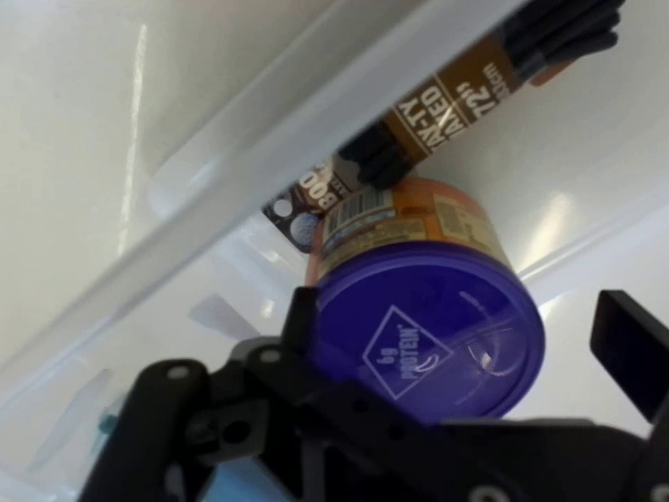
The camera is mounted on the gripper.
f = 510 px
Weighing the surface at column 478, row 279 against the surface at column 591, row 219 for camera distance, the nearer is the surface at column 478, row 279.
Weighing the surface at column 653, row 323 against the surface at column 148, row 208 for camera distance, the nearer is the surface at column 653, row 323.
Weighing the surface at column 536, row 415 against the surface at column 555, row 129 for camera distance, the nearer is the surface at column 555, row 129.
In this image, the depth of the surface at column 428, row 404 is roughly 198 millimeters.
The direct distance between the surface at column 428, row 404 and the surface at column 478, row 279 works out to 57 millimeters.
